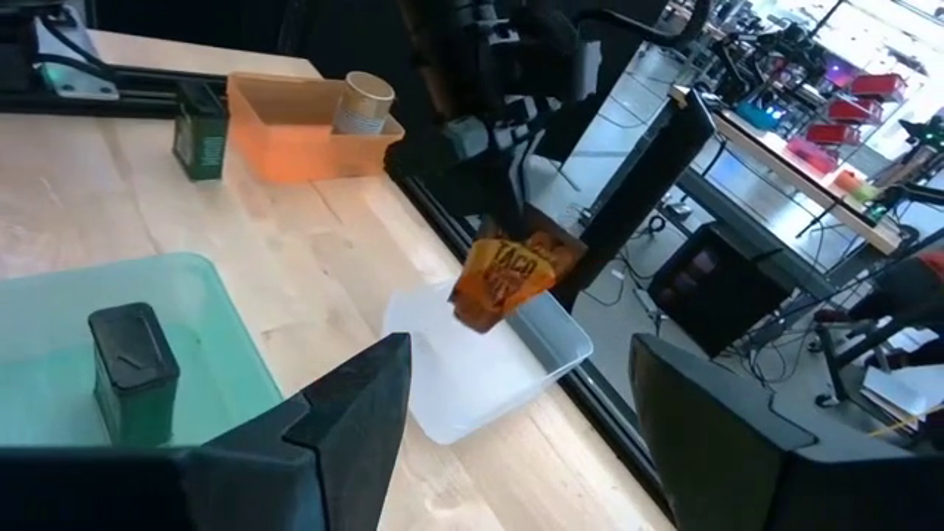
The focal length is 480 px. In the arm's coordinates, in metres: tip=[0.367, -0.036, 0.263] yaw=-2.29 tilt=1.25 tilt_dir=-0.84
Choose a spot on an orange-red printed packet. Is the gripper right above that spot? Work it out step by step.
Orange-red printed packet: at (505, 280)
Spot straight below the gripper: below the image
Offset right in the image ≈ 0.067 m
Offset up in the image ≈ 0.202 m
Image right, in the arm's axes = (cos(yaw), sin(yaw)) = (cos(-2.29), sin(-2.29)) = (-0.659, -0.752)
Image up, in the arm's axes = (-sin(yaw), cos(yaw)) = (0.752, -0.659)
Move = offset right * image right + offset up * image up = 0.067 * (-0.659, -0.752) + 0.202 * (0.752, -0.659) = (0.108, -0.184) m
New position = tip + move = (0.367, -0.036) + (0.108, -0.184) = (0.475, -0.220) m
Distance to move = sqrt(0.108^2 + (-0.184)^2) = 0.213 m
Lined up (within 0.02 m)? 0.213 >= 0.02, so no
